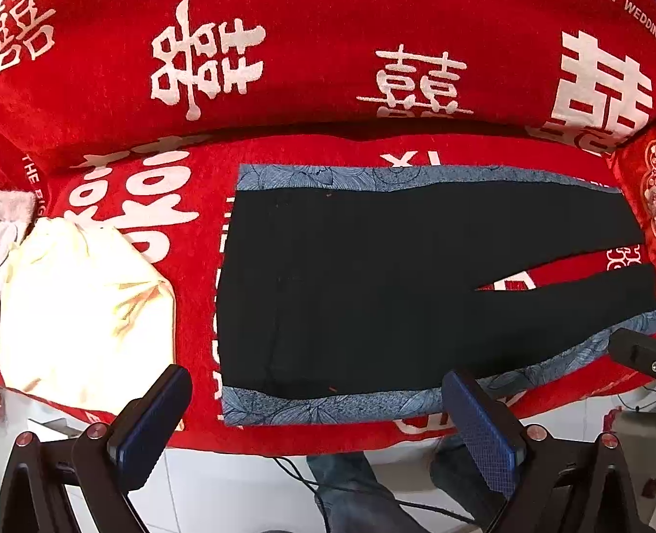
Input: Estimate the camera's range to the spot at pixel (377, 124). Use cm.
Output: 49.9 cm
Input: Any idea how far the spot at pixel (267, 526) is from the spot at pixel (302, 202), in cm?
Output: 93.4 cm
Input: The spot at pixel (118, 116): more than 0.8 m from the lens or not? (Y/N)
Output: N
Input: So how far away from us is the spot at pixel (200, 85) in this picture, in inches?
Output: 15.0 in
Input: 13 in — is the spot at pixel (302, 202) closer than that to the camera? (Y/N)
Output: N
